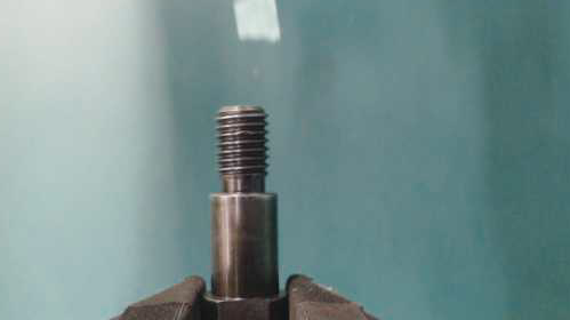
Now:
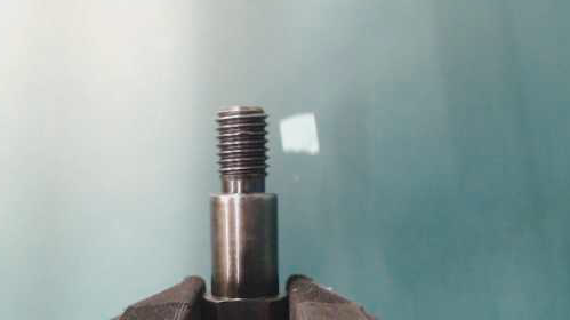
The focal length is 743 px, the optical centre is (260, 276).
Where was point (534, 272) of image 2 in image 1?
[528, 212]
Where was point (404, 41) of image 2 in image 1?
out of view
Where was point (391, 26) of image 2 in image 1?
out of view
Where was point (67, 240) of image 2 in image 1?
[35, 190]
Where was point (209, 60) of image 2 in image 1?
out of view
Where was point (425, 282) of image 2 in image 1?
[415, 226]
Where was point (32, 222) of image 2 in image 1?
out of view
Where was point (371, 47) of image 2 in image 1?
out of view
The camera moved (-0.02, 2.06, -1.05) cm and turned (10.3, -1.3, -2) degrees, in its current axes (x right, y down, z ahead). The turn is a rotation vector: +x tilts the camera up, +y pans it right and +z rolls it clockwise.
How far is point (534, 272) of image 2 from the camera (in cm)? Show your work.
In image 1: (528, 212)
Lens distortion: small
Without the rotation = (528, 212) rotated by (-10.3, 1.3, 2) degrees = (548, 356)
Parallax in y = 356 - 272 = 84 px
Pixels from centre = 356 - 276 = 80 px
Depth = (focal length * move down - pixels from centre * move ahead) / parallax = (743 * 2.06 - 80 * (-1.05)) / 84 = (1530.58 - (-84)) / 84 = 1614.58 / 84 = 19.2 cm
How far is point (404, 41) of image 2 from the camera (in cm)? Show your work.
In image 1: out of view, so can't triangulate
Depth by eye ~ 21.1 cm
